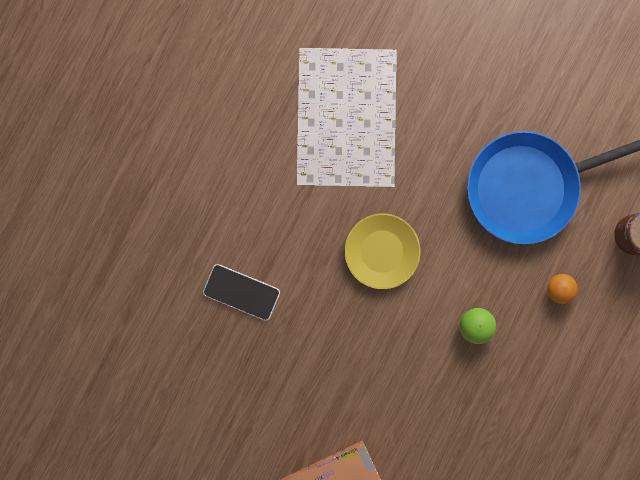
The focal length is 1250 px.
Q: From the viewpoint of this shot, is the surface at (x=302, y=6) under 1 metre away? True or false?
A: False.
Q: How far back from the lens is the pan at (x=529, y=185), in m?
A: 2.69 metres.
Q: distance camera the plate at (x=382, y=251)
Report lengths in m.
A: 2.68 metres.
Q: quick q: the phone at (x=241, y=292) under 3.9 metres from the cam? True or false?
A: True.
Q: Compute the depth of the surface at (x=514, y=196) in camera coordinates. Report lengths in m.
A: 2.69 metres.
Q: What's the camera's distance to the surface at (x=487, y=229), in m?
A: 2.64 metres.
